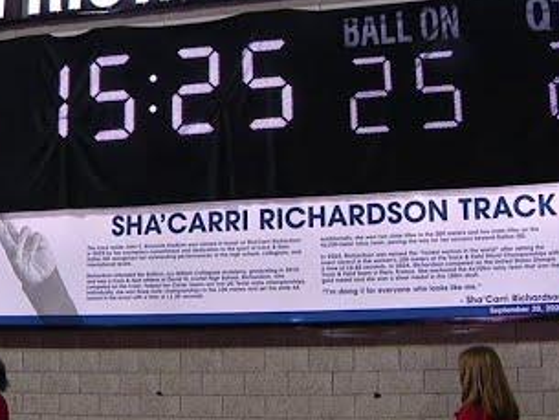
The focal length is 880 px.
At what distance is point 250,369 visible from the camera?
7.50m

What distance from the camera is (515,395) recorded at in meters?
7.12

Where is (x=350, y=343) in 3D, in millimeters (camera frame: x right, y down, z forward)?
(572, 1080, 7347)

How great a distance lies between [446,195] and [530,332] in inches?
48.5

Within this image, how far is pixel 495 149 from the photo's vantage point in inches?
270

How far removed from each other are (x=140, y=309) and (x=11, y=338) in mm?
1361

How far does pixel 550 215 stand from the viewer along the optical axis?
6968 millimetres

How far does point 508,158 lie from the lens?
683 cm

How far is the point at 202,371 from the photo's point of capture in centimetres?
757

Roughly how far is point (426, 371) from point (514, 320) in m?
0.82

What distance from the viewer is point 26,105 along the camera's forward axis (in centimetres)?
767

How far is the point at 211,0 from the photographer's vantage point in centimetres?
790

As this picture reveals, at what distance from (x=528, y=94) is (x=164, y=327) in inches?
137

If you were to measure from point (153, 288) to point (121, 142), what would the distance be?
4.18 ft

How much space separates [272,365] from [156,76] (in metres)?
2.61

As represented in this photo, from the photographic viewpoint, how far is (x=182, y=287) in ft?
24.4

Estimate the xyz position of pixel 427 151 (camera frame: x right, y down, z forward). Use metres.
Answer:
(1.15, -0.46, 6.93)

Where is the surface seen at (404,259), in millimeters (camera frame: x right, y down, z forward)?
(979, 384, 7131)
